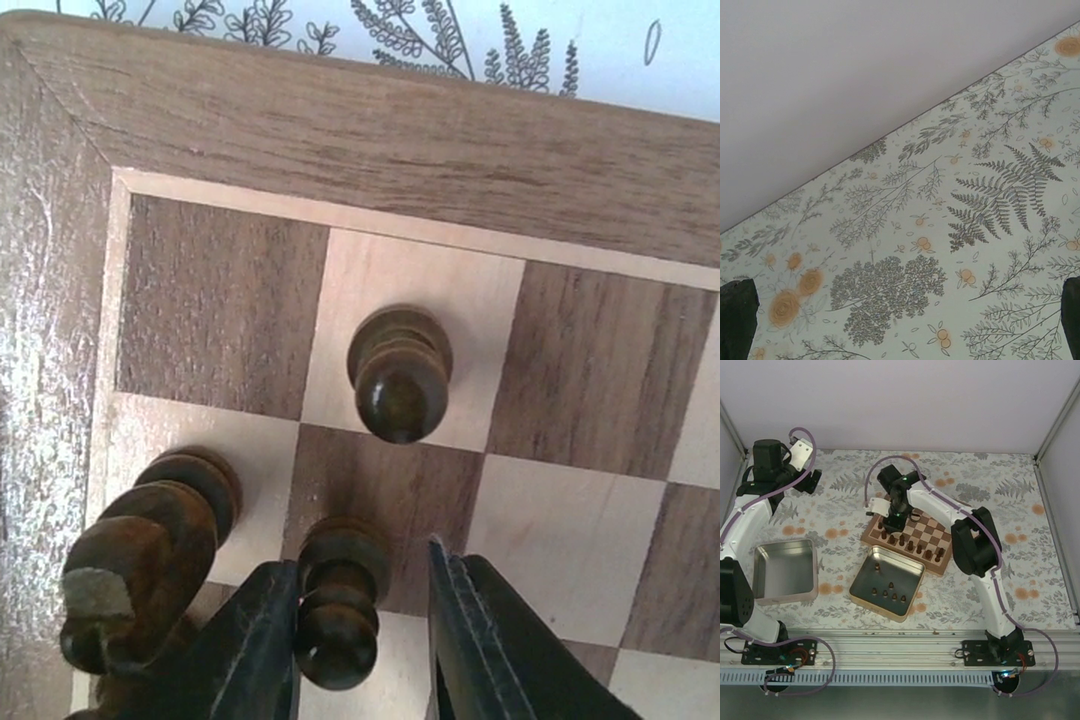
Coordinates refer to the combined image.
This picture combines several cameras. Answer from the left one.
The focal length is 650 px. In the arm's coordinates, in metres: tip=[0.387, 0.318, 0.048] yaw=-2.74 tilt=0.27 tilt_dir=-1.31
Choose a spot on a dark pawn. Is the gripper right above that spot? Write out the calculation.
Dark pawn: at (338, 610)
Going straight down, the gripper lands at: (377, 595)
Error right in the picture ≈ -0.005 m
Error up in the picture ≈ 0.003 m
Picture right, in the arm's axes = (cos(yaw), sin(yaw)) = (cos(-2.74), sin(-2.74)) = (-0.920, -0.391)
Picture up, in the arm's axes = (-sin(yaw), cos(yaw)) = (0.391, -0.920)
Move = error right · picture right + error up · picture up = -0.005 · (-0.920, -0.391) + 0.003 · (0.391, -0.920) = (0.006, -0.001) m
New position = tip + move = (0.387, 0.318) + (0.006, -0.001) = (0.393, 0.317) m
Length of the move = √(0.006² + (-0.001)²) = 0.006 m
Lined up (within 0.02 m)? 0.006 < 0.02, so yes
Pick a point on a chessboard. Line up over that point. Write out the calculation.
Chessboard: at (447, 136)
Going straight down, the gripper lands at: (377, 595)
Error right in the picture ≈ 0.011 m
Error up in the picture ≈ 0.066 m
Picture right, in the arm's axes = (cos(yaw), sin(yaw)) = (cos(-2.74), sin(-2.74)) = (-0.920, -0.391)
Picture up, in the arm's axes = (-sin(yaw), cos(yaw)) = (0.391, -0.920)
Move = error right · picture right + error up · picture up = 0.011 · (-0.920, -0.391) + 0.066 · (0.391, -0.920) = (0.016, -0.065) m
New position = tip + move = (0.387, 0.318) + (0.016, -0.065) = (0.403, 0.253) m
Length of the move = √(0.016² + (-0.065)²) = 0.067 m
Lined up before the move (within 0.02 m)? 0.067 ≥ 0.02, so no
